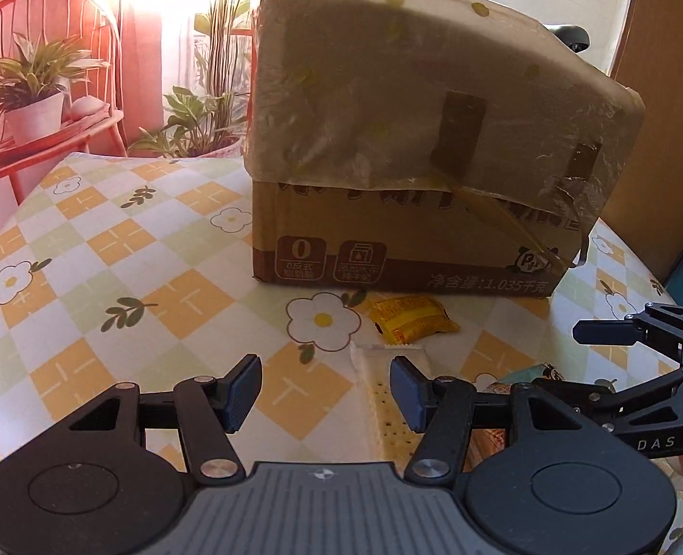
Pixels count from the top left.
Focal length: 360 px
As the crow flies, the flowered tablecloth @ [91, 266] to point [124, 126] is 62 centimetres.
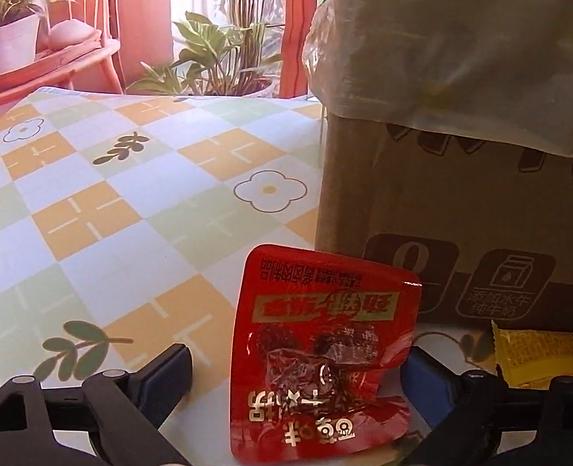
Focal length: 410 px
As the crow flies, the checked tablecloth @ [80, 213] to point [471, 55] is 22 centimetres.
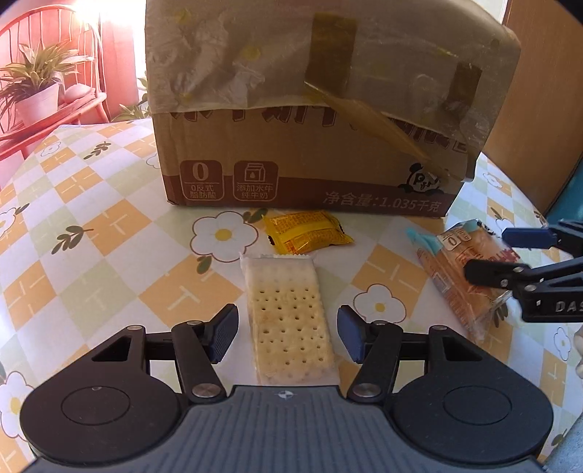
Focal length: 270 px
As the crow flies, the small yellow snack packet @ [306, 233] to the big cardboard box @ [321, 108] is 10 centimetres.
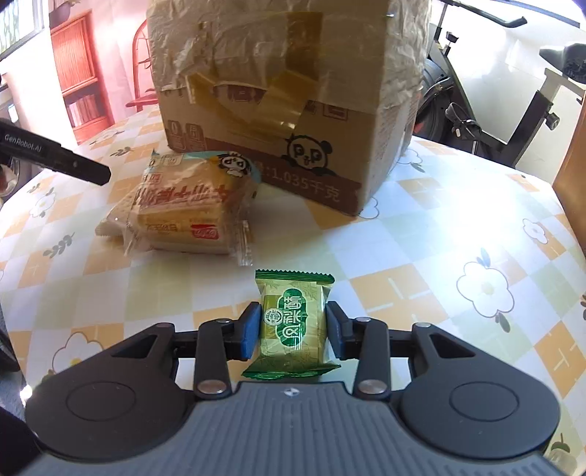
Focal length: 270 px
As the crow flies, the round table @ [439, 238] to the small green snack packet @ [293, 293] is 16 centimetres.
